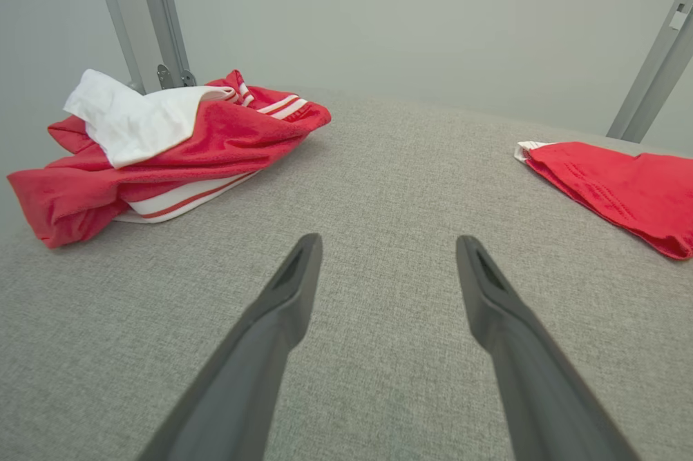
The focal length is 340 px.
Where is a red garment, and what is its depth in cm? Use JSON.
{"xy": [75, 192], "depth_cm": 18.3}
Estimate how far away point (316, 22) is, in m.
0.674
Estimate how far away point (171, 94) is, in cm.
24.6
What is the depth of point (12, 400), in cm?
14.6
